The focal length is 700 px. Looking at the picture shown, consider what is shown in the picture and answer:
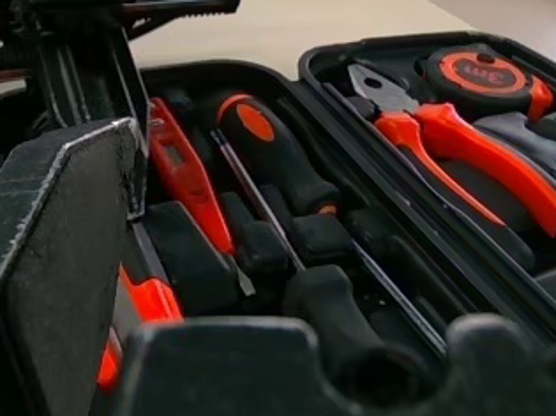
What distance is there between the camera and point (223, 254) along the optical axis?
23.8 cm

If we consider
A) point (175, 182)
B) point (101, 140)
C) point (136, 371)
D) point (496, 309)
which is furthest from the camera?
point (175, 182)

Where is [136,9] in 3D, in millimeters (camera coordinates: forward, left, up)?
(241, 50, 70)

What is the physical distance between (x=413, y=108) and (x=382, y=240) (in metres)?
0.098

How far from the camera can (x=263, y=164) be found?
0.896ft

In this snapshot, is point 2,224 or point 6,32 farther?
point 6,32

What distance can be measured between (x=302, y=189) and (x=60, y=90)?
0.091 metres

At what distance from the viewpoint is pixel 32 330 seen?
0.213ft

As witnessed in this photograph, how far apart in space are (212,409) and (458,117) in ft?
0.885

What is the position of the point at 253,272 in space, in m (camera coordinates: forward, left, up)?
(0.231, 0.008, -0.020)

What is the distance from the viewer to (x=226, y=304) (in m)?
0.225

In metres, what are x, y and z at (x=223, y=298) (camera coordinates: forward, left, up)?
(0.225, 0.017, -0.028)

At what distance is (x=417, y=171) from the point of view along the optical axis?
262 mm

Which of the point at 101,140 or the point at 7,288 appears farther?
the point at 101,140

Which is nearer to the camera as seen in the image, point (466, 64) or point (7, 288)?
point (7, 288)

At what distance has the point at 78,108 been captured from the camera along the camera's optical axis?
0.762 ft

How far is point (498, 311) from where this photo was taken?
8.30 inches

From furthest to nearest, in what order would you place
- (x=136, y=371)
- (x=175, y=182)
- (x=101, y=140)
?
(x=175, y=182) → (x=101, y=140) → (x=136, y=371)

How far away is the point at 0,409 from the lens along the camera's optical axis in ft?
0.214

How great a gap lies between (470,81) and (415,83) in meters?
0.027

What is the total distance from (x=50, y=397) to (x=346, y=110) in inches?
9.57

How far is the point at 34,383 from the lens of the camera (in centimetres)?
6.5

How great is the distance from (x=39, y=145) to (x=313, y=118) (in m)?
0.219
